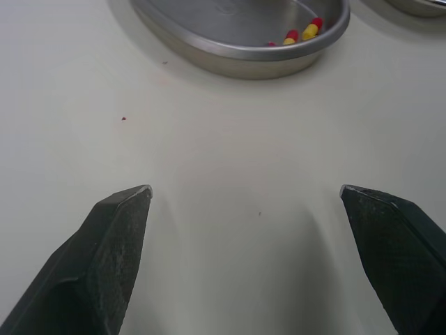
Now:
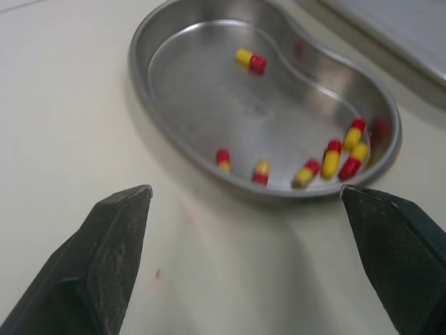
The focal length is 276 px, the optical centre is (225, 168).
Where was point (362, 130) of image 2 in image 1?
[319, 27]
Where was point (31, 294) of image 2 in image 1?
on the gripper
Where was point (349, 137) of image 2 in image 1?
[306, 31]
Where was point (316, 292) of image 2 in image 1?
[263, 134]
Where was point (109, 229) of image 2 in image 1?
on the gripper
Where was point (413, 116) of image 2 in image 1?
[365, 23]
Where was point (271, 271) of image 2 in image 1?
[227, 118]
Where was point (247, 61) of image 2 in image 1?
out of view
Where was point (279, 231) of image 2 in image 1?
[237, 92]
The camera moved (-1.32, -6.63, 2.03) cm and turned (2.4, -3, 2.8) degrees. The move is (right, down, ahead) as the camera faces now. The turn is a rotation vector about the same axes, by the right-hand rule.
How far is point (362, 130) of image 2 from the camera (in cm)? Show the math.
Match in image 1: (319, 27)
Lens distortion: small
Without the rotation = (319, 27) rotated by (-2.4, 3, -2.8) degrees = (327, 34)
Shift in y = 34 - 130 = -96 px
Pixels from centre = 34 - 168 = -134 px
Depth = (focal length × move down - pixels from centre × move ahead) / shift = (276 × (-6.63) - (-134) × 2.03) / (-96) = (-1829.88 - (-272.02)) / (-96) = -1557.86 / (-96) = 16.2 cm
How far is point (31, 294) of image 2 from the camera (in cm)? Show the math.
Match in image 1: it moves with the camera, so can't triangulate
Depth ≈ 5.5 cm
